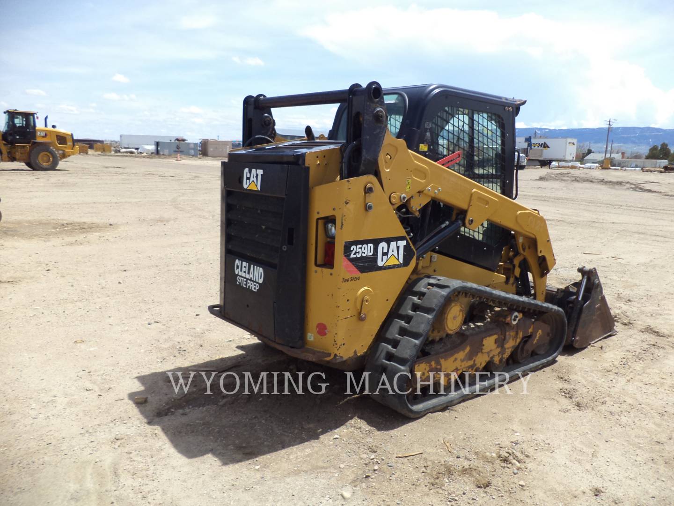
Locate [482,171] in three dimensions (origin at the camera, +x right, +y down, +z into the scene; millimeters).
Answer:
(1349, -754, 5094)

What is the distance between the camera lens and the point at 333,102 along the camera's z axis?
422cm

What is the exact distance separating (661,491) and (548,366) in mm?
1995

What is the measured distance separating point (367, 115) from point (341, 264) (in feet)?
3.34

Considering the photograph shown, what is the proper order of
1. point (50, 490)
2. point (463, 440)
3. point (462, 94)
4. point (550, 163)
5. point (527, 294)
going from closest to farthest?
point (50, 490) < point (463, 440) < point (462, 94) < point (527, 294) < point (550, 163)

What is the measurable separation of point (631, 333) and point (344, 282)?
4.25m

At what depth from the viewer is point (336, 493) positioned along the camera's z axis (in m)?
3.28

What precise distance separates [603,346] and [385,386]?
3.20 m

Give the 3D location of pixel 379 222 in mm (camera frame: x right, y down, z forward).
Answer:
(305, -215, 3910)

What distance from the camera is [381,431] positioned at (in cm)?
400

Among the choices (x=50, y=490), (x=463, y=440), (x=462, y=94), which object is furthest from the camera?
(x=462, y=94)

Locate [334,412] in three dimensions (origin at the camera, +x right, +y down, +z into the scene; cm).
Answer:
(-2, 125, 427)

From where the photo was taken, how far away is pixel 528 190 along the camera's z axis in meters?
25.9

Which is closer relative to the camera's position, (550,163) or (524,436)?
(524,436)

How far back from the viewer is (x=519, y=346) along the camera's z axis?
511 centimetres

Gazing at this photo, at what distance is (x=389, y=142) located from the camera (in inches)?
153

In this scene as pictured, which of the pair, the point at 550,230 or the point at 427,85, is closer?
the point at 427,85

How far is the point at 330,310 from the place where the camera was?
149 inches

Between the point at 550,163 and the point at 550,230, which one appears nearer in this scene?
the point at 550,230

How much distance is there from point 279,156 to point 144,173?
26221mm

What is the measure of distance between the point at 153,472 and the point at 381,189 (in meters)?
2.39

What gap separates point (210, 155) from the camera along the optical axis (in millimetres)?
66875

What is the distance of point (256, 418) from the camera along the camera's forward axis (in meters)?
4.17
